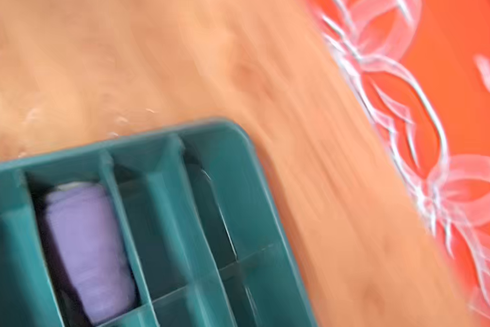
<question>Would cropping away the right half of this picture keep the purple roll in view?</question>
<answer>yes</answer>
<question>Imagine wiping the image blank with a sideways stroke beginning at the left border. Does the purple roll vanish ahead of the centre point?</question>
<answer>yes</answer>
